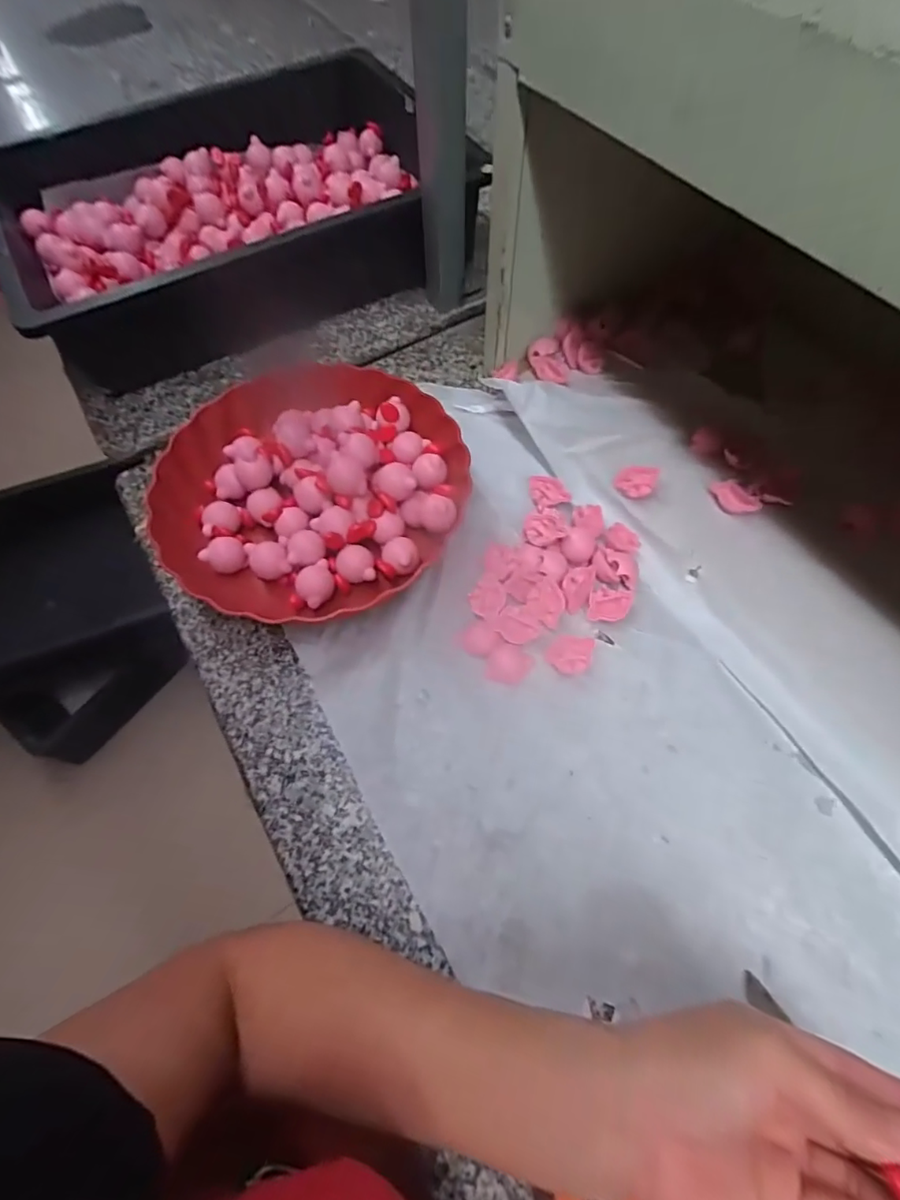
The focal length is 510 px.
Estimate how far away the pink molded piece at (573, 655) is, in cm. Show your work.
Edges: (545, 654), (593, 654)
True span: about 3.5 cm
Span in the image = 593 - 545 = 48 px
Distance = focal length * true span / span in the image = 510 * 3.5 / 48 = 37.2 cm
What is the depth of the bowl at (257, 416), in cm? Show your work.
Edges: (146, 489), (471, 489)
True span: about 26.9 cm
Span in the image = 471 - 146 = 325 px
Distance = focal length * true span / span in the image = 510 * 26.9 / 325 = 42.2 cm
